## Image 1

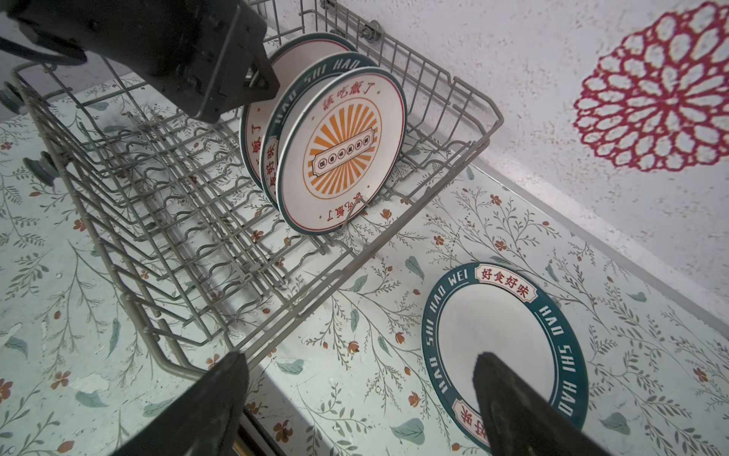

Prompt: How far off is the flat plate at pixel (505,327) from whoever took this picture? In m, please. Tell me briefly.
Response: Roughly 0.303 metres.

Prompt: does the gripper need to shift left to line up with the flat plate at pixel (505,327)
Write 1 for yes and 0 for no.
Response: 0

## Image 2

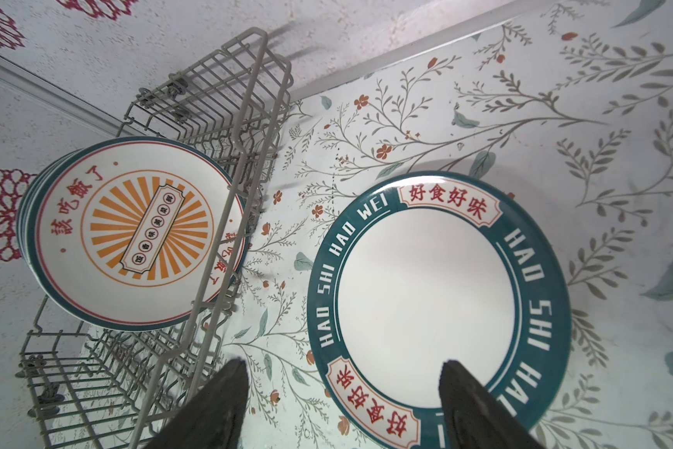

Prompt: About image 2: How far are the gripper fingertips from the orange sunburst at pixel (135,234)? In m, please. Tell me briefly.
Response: Approximately 0.269 metres.

